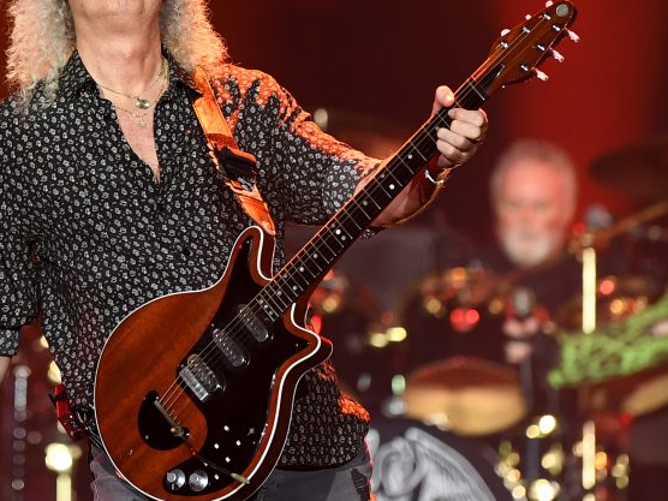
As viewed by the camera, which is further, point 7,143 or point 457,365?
point 457,365

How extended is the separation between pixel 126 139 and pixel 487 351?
8.27 meters

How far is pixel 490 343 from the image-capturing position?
45.1 ft

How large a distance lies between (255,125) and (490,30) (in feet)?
33.6

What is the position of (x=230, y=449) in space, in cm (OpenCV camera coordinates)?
(-19, 37, 516)

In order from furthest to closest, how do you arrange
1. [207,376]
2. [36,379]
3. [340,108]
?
[340,108] > [36,379] > [207,376]

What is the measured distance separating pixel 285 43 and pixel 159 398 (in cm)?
1081

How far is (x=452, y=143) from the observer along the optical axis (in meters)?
5.30

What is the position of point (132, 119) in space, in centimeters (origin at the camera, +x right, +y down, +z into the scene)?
(-41, -27, 571)

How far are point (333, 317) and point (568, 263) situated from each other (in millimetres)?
1530

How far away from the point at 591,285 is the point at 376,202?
28.7ft

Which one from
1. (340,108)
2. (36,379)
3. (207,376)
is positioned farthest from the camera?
(340,108)

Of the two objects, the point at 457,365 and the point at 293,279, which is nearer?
the point at 293,279

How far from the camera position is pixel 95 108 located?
5.63m

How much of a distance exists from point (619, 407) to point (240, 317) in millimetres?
9084

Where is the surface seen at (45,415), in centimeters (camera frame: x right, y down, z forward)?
(-140, 80, 1342)

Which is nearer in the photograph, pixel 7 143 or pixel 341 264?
pixel 7 143

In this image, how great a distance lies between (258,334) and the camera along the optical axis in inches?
205

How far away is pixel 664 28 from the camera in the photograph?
15660mm

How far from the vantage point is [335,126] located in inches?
555

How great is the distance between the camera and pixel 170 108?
18.7 ft

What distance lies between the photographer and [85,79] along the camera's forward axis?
18.7 feet

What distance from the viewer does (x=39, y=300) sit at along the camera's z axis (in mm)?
5806
